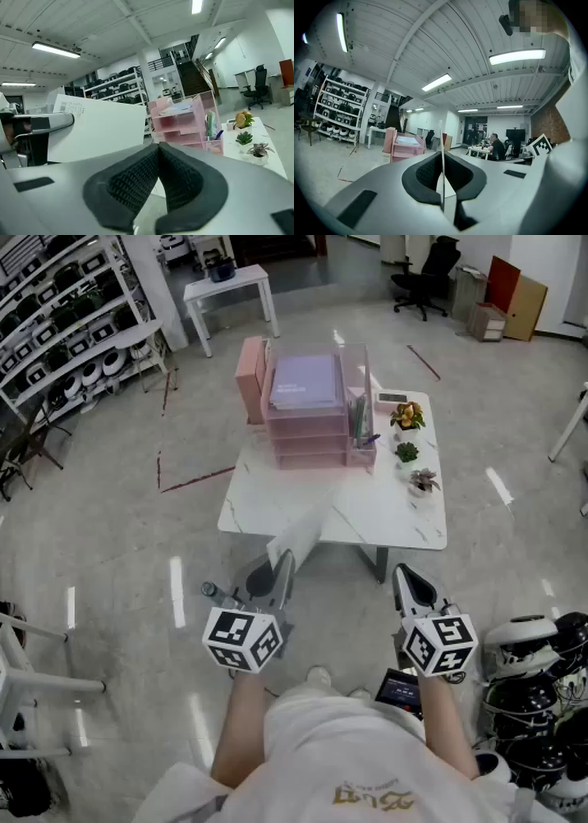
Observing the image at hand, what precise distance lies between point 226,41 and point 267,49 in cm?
236.6

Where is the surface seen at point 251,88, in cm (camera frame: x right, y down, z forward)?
(366.1, -81.5, 321.0)

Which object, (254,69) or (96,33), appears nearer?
(96,33)

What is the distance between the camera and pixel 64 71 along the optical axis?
4027 millimetres

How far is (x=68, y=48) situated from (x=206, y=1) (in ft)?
12.31

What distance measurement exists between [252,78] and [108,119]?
4646mm

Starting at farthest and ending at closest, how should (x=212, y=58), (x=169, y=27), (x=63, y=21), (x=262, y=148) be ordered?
(x=212, y=58)
(x=169, y=27)
(x=63, y=21)
(x=262, y=148)

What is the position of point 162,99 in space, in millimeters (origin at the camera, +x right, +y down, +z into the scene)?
(111, -121, 834)

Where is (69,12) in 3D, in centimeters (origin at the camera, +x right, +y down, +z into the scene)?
(-146.8, -172.9, 142.9)

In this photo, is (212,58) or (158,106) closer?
(158,106)

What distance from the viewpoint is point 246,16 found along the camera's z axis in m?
2.00

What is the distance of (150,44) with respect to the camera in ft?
10.38

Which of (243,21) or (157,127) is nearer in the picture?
(157,127)

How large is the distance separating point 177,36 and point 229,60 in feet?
10.26

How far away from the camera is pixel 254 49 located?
2.47m

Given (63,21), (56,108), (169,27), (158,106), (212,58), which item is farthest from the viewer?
(212,58)

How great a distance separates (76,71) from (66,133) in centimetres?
508.1

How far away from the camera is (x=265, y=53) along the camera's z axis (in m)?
2.10

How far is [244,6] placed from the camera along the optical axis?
1740 millimetres

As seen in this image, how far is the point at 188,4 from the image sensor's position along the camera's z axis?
5.738 ft

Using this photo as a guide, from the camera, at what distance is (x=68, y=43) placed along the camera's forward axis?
7.867ft

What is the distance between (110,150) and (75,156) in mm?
69

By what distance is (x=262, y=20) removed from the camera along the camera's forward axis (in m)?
1.56
